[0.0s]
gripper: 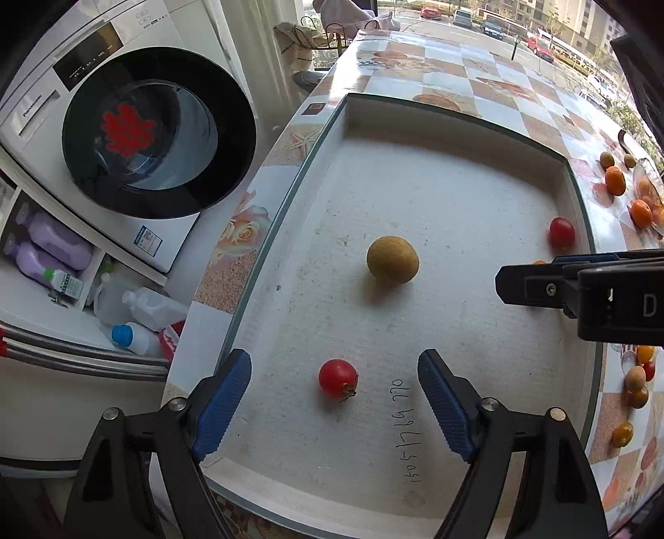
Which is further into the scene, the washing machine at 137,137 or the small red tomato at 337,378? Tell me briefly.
The washing machine is more distant.
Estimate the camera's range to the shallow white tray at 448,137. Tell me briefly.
It's 7.1 in away.
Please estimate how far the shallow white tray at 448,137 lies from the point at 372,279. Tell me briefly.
Approximately 5.9 in.
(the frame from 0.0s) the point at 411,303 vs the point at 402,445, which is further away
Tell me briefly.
The point at 411,303 is further away.
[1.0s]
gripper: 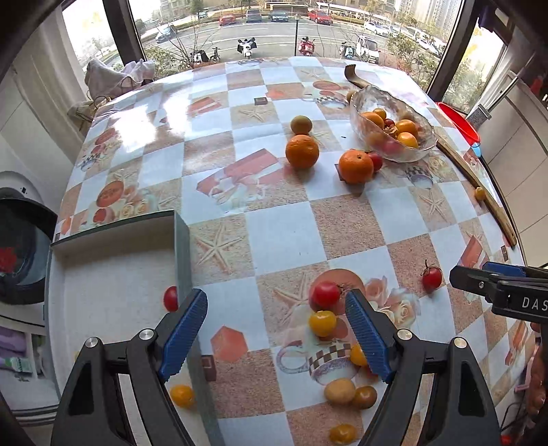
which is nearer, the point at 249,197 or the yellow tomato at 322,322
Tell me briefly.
The yellow tomato at 322,322.
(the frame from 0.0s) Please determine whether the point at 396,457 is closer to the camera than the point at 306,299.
yes
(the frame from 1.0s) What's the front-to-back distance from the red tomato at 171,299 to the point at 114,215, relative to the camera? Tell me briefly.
It's 2.1 in farther away.
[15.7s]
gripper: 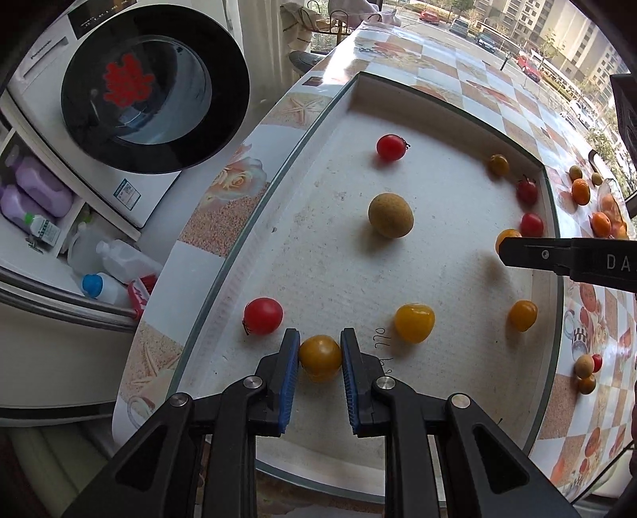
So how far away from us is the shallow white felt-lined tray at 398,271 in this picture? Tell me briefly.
About 5.7 in.
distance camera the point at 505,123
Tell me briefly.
Estimated at 8.6 in.
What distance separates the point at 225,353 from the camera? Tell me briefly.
About 5.1 in.
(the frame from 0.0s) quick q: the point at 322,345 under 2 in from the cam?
no
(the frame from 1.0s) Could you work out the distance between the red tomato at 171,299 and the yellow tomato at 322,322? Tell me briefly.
4.9 in
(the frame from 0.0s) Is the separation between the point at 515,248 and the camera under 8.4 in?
yes
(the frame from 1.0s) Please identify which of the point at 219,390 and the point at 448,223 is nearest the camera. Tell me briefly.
The point at 219,390, I think.
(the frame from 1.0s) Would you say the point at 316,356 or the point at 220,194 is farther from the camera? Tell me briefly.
The point at 220,194 lies farther out.
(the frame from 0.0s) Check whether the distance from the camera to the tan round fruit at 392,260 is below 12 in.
yes
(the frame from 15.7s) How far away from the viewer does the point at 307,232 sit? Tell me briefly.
Its depth is about 6.0 in.
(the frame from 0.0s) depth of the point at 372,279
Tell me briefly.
Roughly 5.9 in from the viewpoint.
